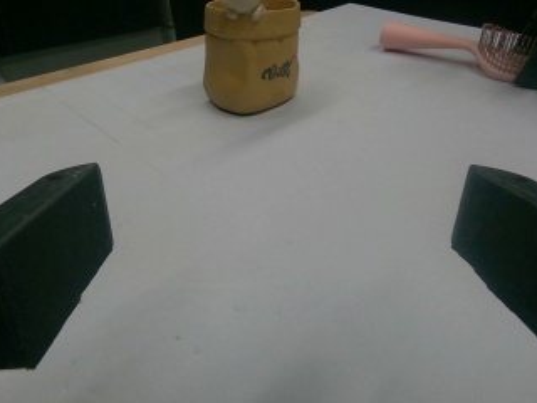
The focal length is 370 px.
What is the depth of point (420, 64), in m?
0.41
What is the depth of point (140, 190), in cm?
22.5
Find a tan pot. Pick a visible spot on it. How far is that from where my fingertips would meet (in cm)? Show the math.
Where the fingertips would meet: pixel (280, 186), depth ≈ 10.8 cm
Tan pot: pixel (252, 68), depth ≈ 28.0 cm
Ahead = object depth − fingertip depth = 28.0 − 10.8 = 17.2 cm
Right of the fingertips ≈ -1.4 cm
Down from the fingertips ≈ -9.8 cm
Straight-line distance = √(ahead² + right² + down²) = √(17.2² + (-1.4)² + (-9.8)²) = 19.8 cm
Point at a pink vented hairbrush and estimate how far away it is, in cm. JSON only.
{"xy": [502, 49], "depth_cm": 36.9}
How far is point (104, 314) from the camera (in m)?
0.16
